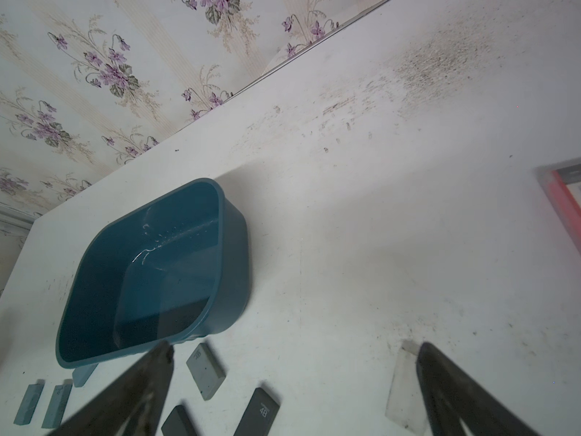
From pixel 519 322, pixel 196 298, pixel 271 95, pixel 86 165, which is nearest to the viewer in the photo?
pixel 519 322

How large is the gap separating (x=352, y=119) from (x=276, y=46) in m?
0.254

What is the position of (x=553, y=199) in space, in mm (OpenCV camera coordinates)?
(201, -13, 187)

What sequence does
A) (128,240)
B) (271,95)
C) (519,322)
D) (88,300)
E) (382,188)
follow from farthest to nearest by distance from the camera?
1. (271,95)
2. (128,240)
3. (88,300)
4. (382,188)
5. (519,322)

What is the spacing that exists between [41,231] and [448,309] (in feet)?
2.848

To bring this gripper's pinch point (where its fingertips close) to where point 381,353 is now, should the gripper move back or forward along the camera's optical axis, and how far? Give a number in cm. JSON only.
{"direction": "forward", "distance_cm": 10.2}

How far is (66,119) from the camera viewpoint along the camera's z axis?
502 mm

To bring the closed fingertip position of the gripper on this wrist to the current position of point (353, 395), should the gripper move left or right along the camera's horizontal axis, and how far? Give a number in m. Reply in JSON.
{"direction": "right", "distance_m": 0.050}

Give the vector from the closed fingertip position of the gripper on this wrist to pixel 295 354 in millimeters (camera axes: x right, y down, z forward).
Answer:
(4, 67, 131)

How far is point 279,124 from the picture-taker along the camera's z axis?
37.3 cm

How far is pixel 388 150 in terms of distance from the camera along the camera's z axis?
269 mm

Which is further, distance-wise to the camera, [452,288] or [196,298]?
[196,298]

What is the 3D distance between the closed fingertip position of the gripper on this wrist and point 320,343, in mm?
140

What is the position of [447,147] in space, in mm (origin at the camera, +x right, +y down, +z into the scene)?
(155, -65, 242)

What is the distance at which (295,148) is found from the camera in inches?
13.19

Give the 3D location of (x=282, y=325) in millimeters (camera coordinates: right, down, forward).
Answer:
(-8, 100, 243)

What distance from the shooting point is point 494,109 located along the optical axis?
23.6 cm

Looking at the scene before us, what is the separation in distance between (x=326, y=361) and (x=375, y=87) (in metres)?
0.303

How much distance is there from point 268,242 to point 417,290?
16.1cm

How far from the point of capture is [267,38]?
1.455ft

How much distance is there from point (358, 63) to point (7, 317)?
81.9 centimetres

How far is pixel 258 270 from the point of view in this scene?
28.1cm

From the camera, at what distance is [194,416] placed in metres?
0.246

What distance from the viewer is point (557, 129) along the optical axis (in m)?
0.206

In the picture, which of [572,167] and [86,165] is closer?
[572,167]

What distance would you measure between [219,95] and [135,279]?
0.361 metres

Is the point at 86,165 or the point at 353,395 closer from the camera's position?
the point at 353,395
